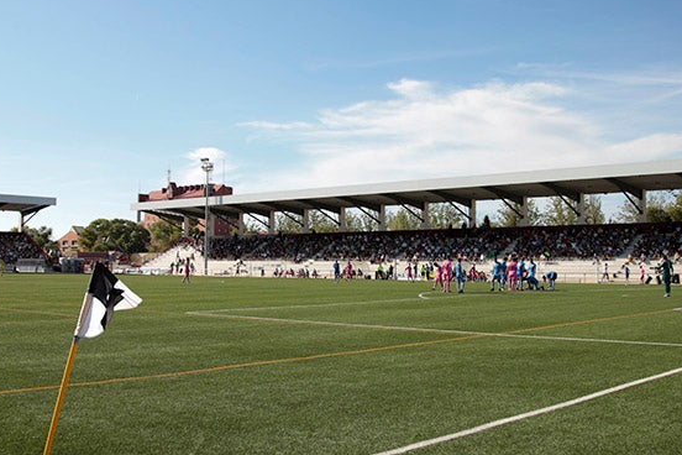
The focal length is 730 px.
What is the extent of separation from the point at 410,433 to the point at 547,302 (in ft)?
71.1

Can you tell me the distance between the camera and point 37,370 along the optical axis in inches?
412

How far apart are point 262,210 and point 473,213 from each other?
912 inches

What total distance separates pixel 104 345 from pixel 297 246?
213ft

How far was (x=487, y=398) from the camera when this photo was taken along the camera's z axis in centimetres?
853

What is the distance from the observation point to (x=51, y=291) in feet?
114

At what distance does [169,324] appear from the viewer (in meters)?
17.7

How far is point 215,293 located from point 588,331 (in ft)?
66.1

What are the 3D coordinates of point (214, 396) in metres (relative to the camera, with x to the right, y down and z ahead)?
(-1.51, 2.00, 8.57)

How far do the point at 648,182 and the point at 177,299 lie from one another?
4161cm

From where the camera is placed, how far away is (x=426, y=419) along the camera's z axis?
7424 mm

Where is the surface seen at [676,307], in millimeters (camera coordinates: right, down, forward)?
(10901, 2598, 24365)

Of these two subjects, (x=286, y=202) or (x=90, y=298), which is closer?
(x=90, y=298)

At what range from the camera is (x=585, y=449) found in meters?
6.30

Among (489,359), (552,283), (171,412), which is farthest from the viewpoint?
(552,283)

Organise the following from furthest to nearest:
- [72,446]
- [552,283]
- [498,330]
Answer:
[552,283], [498,330], [72,446]

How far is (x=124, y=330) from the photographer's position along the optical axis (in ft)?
51.8

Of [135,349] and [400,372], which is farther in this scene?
[135,349]

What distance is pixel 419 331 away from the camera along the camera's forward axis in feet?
53.5

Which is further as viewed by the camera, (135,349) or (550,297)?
(550,297)

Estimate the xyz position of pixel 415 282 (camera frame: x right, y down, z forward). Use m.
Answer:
(5.05, 3.76, 50.00)

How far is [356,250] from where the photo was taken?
7323 centimetres

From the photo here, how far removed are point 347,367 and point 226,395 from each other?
272 cm
